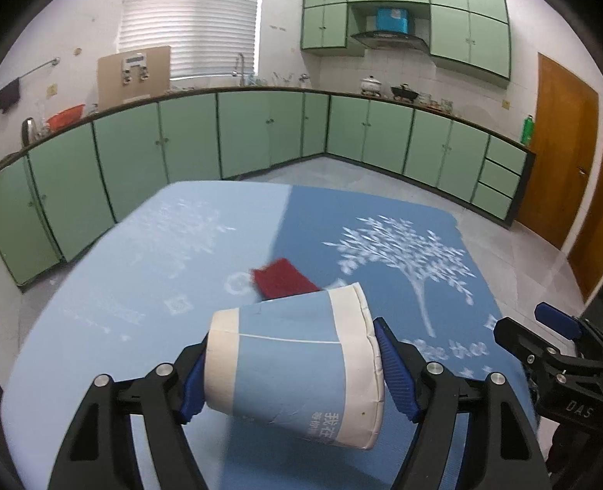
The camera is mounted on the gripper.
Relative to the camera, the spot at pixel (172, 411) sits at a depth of 4.9 cm.
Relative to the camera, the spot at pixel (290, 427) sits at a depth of 7.3 cm.
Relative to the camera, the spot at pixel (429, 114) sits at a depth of 163.1 cm.
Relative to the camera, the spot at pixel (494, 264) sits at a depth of 110.9 cm.
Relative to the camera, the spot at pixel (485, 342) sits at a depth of 17.5 cm.
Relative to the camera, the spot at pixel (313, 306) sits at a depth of 10.9 cm.
